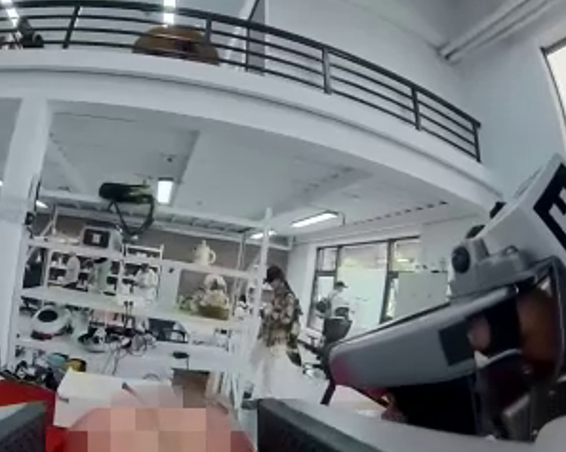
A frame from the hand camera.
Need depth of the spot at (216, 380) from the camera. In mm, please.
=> 2516 mm
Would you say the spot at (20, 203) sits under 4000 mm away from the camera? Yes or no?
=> yes
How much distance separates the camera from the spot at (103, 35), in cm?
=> 237.6 cm
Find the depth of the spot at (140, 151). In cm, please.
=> 346.2 cm
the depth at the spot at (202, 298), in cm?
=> 221.5 cm
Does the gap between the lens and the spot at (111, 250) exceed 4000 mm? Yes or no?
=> no
